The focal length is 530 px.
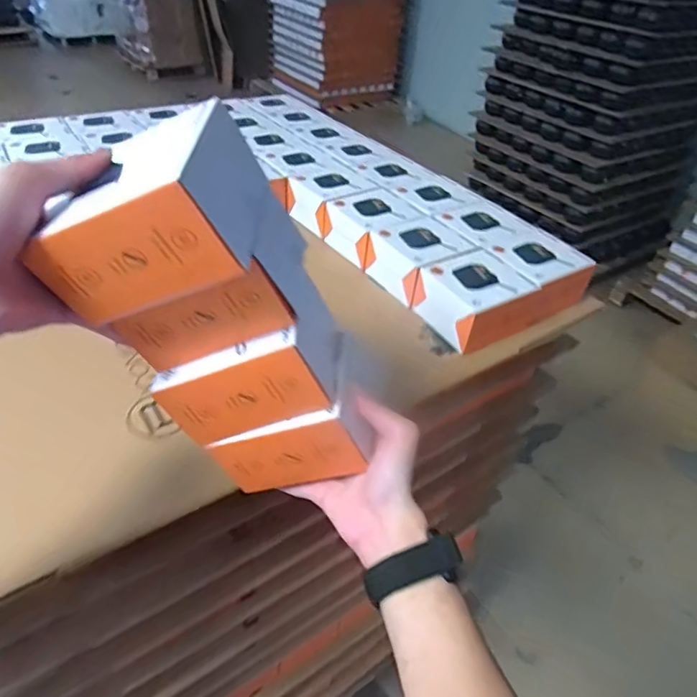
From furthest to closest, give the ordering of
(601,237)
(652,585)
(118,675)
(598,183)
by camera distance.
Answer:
1. (601,237)
2. (598,183)
3. (652,585)
4. (118,675)

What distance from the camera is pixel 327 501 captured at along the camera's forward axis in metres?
0.41

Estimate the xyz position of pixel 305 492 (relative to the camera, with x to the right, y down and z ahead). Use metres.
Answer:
(-0.035, 0.115, 0.422)

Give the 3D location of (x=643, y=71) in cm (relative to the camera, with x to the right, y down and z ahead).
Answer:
(111.7, -104.9, 200.9)

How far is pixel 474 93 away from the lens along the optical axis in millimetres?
2633

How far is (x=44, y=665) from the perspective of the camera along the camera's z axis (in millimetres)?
491

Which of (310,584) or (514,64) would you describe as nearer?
(310,584)

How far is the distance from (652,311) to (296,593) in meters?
2.16

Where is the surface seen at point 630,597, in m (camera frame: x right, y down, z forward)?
(0.845, 0.746, 1.590)

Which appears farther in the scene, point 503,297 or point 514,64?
point 514,64

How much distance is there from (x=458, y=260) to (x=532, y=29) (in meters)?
2.17

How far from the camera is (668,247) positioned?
2.31 metres

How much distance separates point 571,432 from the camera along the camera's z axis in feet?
6.09

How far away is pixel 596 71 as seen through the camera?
211.9 centimetres

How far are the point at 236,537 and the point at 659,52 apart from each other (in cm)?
227.5

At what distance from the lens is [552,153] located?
93.49 inches

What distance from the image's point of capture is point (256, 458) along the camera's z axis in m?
0.41

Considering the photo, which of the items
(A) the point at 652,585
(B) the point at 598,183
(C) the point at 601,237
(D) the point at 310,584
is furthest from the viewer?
(C) the point at 601,237

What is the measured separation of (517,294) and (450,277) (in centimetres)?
7.9

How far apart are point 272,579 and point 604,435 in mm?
1470

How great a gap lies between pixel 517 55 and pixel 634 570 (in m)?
2.14

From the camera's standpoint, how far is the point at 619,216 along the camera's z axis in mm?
2461
